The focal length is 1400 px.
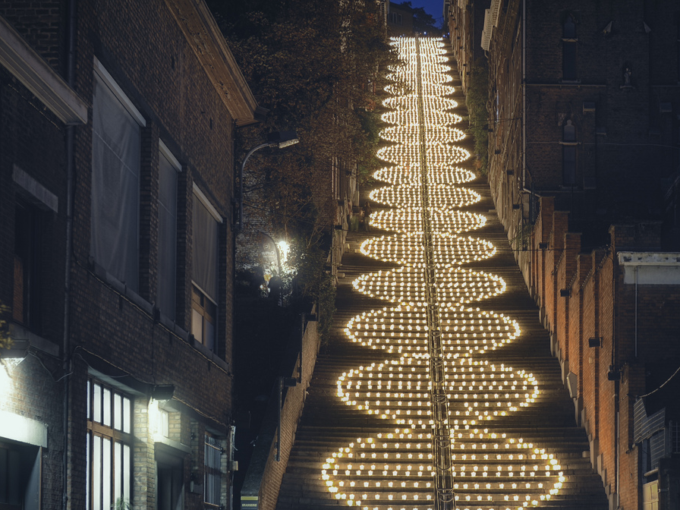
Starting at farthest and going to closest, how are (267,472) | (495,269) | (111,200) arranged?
(495,269)
(267,472)
(111,200)

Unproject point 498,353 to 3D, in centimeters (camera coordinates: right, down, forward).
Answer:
(438, 272, 3845)

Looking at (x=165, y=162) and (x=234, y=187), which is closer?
(x=165, y=162)

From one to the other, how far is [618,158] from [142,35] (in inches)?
1414

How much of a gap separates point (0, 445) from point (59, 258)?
2733mm

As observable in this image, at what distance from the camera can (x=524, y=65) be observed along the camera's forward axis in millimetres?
54771

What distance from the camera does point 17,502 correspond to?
16.6 metres

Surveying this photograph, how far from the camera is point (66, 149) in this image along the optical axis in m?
18.3

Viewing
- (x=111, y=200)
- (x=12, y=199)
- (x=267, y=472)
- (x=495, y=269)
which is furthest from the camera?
(x=495, y=269)

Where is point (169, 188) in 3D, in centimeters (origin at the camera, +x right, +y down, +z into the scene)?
(-288, -113, 2409)

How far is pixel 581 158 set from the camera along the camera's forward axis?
5489cm

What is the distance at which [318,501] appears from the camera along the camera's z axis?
1140 inches

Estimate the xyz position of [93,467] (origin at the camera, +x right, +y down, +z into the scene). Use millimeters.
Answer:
(-3303, 2872, 19145)

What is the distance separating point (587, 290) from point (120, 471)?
643 inches

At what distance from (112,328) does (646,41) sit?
1492 inches

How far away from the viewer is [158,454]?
22.8m

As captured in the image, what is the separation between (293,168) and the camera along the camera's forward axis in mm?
37292

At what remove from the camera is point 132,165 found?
21.7 m

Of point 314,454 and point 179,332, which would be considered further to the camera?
point 314,454

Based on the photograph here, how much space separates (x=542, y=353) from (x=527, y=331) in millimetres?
1755

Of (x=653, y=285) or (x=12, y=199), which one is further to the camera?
(x=653, y=285)

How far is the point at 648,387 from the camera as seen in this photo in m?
27.5

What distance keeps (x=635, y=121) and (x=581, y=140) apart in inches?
90.6
